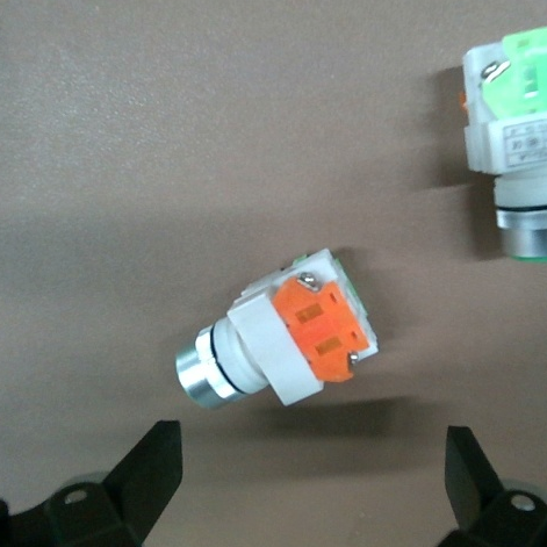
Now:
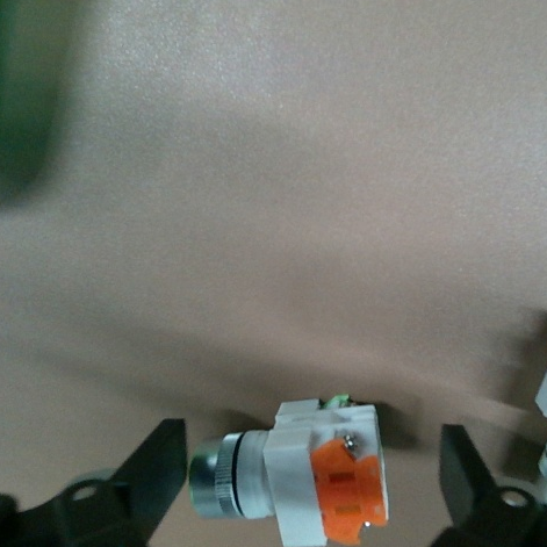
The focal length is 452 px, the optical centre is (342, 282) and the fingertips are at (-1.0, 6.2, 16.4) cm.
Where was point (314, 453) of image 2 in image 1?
[274, 299]
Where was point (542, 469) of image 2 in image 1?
[502, 224]
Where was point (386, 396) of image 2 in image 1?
[341, 241]
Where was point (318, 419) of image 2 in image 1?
[276, 277]
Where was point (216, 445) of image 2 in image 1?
[195, 344]
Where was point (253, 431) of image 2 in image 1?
[223, 318]
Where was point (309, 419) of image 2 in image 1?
[269, 282]
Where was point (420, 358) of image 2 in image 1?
[345, 183]
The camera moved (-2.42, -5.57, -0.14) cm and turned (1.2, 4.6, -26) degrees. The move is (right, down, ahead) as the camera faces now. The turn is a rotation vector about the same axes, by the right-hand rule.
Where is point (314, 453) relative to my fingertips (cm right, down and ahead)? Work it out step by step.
Same point in image 1: (274, 299)
Lens distortion: small
With the camera's turn undone = (274, 299) rotated by (-1.2, -4.6, 26) degrees = (235, 268)
Parallax in y = 268 - 453 = -185 px
Pixels from centre = 268 - 282 = -14 px
Depth = (focal length × move down - pixels from centre × move ahead) / parallax = (452 × (-5.57) - (-14) × (-0.14)) / (-185) = (-2517.64 - 1.96) / (-185) = -2519.6 / (-185) = 13.6 cm
Right of the camera = (x - centre x) × depth / focal length = (314 - 342) × 13.6 / 452 = -0.8 cm
Down from the camera = (y - centre y) × depth / focal length = (453 - 282) × 13.6 / 452 = 5.1 cm
From the fingertips = (right, down, depth) - fingertips = (-0.8, 5.1, 13.6) - (-1.0, 6.2, 16.4) = (0.2, -1.1, -2.8) cm
If I closed now, would that point be between the fingertips? maybe
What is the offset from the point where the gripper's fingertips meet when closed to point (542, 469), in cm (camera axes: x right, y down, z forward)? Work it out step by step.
Same point in image 1: (502, 224)
Lens distortion: small
With the camera's turn undone = (502, 224) rotated by (-1.2, -4.6, 26) degrees = (470, 301)
Parallax in y = 301 - 469 = -168 px
Pixels from centre = 301 - 282 = 19 px
Depth = (focal length × move down - pixels from centre × move ahead) / parallax = (452 × (-5.57) - 19 × (-0.14)) / (-168) = (-2517.64 - (-2.66)) / (-168) = -2514.98 / (-168) = 15.0 cm
Right of the camera = (x - centre x) × depth / focal length = (542 - 342) × 15.0 / 452 = 6.6 cm
Down from the camera = (y - centre y) × depth / focal length = (469 - 282) × 15.0 / 452 = 6.2 cm
From the fingertips = (right, down, depth) - fingertips = (6.6, 6.2, 15.0) - (-1.0, 6.2, 16.4) = (7.6, 0.0, -1.4) cm
If I closed now, would that point be between the fingertips? no
